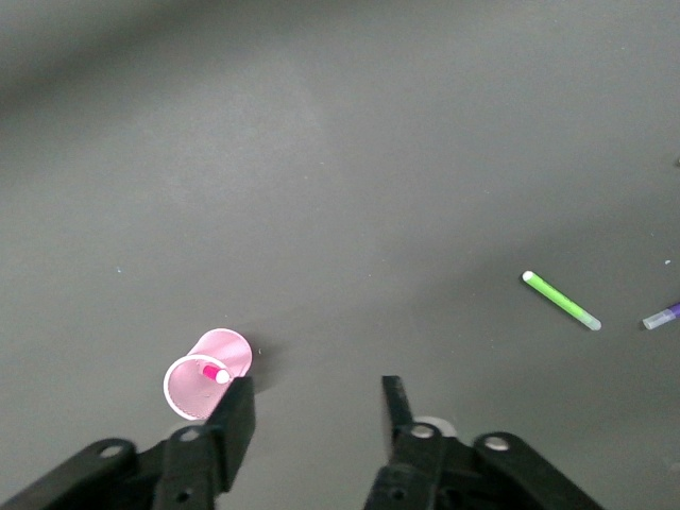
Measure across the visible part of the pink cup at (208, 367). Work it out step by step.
Real size ≈ 12.8 cm
Opposite edges: (173, 409), (238, 334)
Apparent size = √((238 − 173)² + (409 − 334)²) = 99 px
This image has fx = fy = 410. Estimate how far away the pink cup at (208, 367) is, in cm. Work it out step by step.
Distance = focal length × real size ÷ apparent size = 410 × 12.8 ÷ 99 = 53.0 cm
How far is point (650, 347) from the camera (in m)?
0.577
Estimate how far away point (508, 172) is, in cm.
53.3
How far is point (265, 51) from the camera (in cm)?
50.8
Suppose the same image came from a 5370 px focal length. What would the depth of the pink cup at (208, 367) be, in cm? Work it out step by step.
Distance = focal length × real size ÷ apparent size = 5370 × 12.8 ÷ 99 = 694.3 cm
